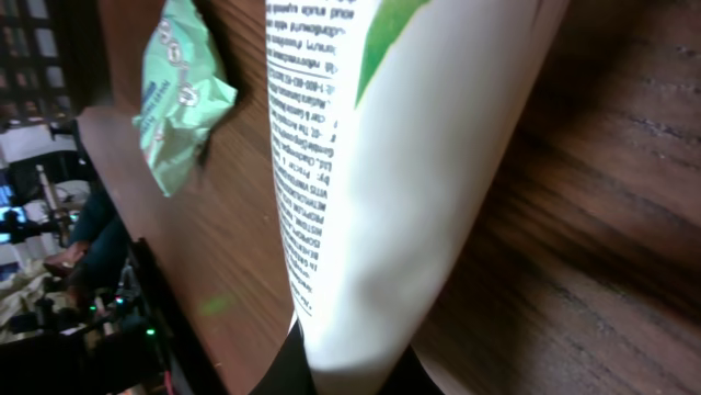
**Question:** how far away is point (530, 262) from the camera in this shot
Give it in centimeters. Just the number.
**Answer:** 10.0

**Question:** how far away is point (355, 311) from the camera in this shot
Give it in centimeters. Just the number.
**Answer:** 6.4

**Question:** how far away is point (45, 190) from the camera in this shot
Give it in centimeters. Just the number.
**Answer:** 235.2

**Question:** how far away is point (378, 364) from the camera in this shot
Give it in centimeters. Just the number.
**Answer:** 6.6

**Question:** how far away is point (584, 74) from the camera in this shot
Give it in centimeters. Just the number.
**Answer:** 8.1

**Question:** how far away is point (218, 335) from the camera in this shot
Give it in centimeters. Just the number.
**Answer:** 33.4

